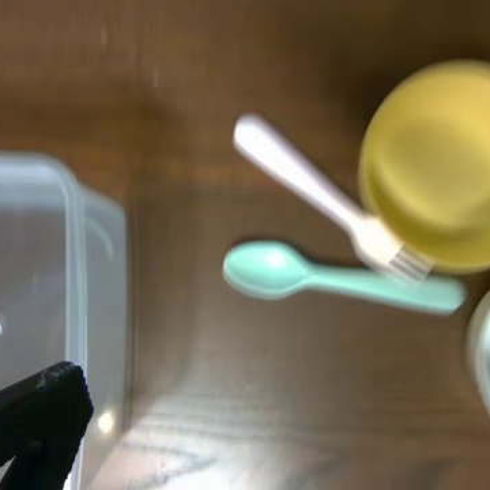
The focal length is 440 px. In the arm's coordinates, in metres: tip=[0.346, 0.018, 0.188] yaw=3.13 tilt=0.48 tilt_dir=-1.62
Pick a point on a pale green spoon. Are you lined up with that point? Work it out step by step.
Pale green spoon: at (267, 271)
Where the gripper would land: (286, 311)
Gap right in the image: about -0.012 m
Gap up in the image: about 0.026 m
Image right, in the arm's axes = (cos(yaw), sin(yaw)) = (cos(3.13), sin(3.13)) = (-1.000, 0.012)
Image up, in the arm's axes = (-sin(yaw), cos(yaw)) = (-0.012, -1.000)
Move = gap right * image right + gap up * image up = -0.012 * (-1.000, 0.012) + 0.026 * (-0.012, -1.000) = (0.012, -0.026) m
Target = tip + move = (0.346, 0.018) + (0.012, -0.026) = (0.358, -0.008) m
Length of the move = sqrt(0.012^2 + (-0.026)^2) = 0.029 m
Lined up (within 0.02 m)? 0.029 >= 0.02, so no
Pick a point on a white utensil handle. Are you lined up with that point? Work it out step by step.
White utensil handle: at (262, 144)
Where the gripper would land: (286, 311)
Gap right in the image: about -0.017 m
Gap up in the image: about 0.111 m
Image right, in the arm's axes = (cos(yaw), sin(yaw)) = (cos(3.13), sin(3.13)) = (-1.000, 0.012)
Image up, in the arm's axes = (-sin(yaw), cos(yaw)) = (-0.012, -1.000)
Move = gap right * image right + gap up * image up = -0.017 * (-1.000, 0.012) + 0.111 * (-0.012, -1.000) = (0.016, -0.111) m
Target = tip + move = (0.346, 0.018) + (0.016, -0.111) = (0.362, -0.093) m
Length of the move = sqrt(0.016^2 + (-0.111)^2) = 0.112 m
Lined up (within 0.02 m)? 0.112 >= 0.02, so no
